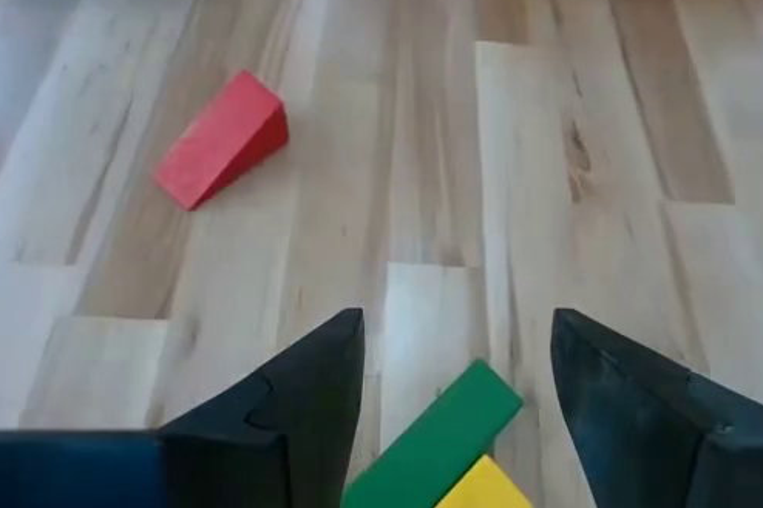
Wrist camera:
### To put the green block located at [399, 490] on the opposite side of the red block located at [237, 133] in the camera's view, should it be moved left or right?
left

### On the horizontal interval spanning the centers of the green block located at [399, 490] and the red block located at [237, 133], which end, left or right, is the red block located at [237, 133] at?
left

